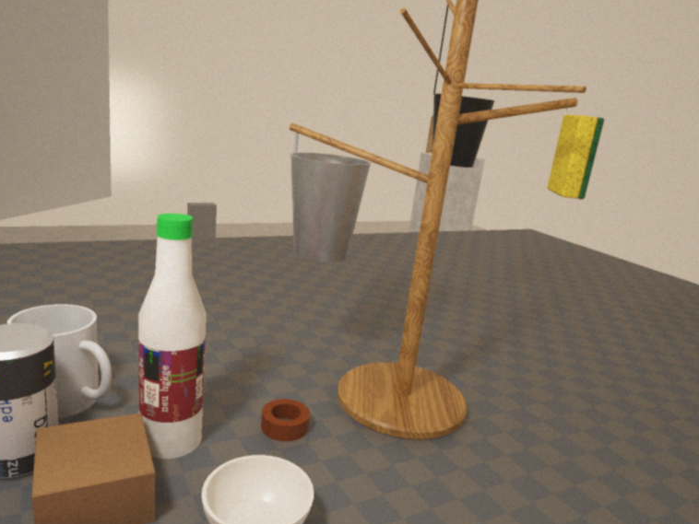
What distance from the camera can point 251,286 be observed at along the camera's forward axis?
3.229 ft

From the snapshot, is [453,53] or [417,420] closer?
[453,53]

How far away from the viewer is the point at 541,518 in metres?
0.496

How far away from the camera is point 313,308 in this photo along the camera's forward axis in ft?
3.024

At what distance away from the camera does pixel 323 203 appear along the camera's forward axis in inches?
23.20

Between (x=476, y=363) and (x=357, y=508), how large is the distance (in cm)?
36.6

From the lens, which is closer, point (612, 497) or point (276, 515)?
point (276, 515)

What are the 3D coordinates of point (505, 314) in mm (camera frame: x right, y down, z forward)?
(291, 98, 1002)

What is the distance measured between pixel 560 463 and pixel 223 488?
0.357 metres

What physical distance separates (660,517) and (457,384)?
26.9 centimetres

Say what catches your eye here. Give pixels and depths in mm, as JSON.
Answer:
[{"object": "sponge", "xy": [574, 156], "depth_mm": 564}, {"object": "cup", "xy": [325, 203], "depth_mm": 589}, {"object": "box", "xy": [91, 479], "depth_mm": 407}]

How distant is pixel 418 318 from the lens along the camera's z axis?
619 millimetres

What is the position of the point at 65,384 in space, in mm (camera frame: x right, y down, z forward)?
(-289, 125, 545)

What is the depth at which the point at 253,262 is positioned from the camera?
1120 millimetres

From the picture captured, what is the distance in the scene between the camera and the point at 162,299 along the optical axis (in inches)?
18.65

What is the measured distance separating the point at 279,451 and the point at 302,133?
349 millimetres

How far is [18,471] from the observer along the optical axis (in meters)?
0.461

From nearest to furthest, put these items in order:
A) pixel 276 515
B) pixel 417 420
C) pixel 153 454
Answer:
pixel 276 515 → pixel 153 454 → pixel 417 420
